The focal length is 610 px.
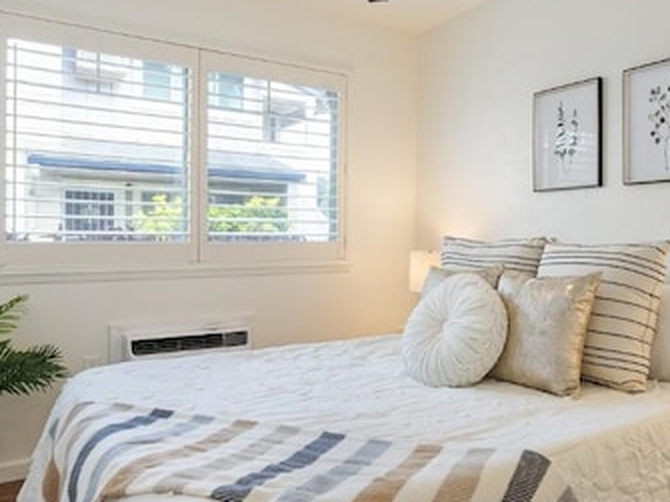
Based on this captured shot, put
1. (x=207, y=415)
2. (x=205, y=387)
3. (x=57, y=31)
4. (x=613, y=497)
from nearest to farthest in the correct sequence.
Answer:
(x=613, y=497), (x=207, y=415), (x=205, y=387), (x=57, y=31)

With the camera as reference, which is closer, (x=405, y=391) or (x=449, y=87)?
(x=405, y=391)

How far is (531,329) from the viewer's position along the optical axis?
2067 millimetres

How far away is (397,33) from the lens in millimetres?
4131

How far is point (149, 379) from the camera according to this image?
222 centimetres

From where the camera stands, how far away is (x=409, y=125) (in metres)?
4.19

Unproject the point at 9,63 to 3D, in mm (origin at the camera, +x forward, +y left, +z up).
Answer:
(3150, 1517, 898)

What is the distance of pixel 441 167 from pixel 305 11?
1285 millimetres

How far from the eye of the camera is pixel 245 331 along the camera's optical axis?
11.9 feet

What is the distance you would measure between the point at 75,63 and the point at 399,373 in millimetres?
2290

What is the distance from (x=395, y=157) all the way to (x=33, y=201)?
212 centimetres

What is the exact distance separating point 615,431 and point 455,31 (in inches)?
117

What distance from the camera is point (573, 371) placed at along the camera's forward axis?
6.44 feet

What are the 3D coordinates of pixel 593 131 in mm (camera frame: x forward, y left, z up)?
(2857, -1278, 594)

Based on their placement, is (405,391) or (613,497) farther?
(405,391)

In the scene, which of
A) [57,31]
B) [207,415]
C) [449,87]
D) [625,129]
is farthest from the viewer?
[449,87]

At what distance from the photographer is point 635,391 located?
1.95 meters

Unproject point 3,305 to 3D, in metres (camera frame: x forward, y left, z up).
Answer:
(3.18, 1.55, -0.25)

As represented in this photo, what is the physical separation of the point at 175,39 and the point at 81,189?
0.94 meters

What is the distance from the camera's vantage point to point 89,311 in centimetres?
333

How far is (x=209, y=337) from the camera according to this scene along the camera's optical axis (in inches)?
139

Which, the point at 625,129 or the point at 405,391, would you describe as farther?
the point at 625,129

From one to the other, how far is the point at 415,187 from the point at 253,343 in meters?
1.52
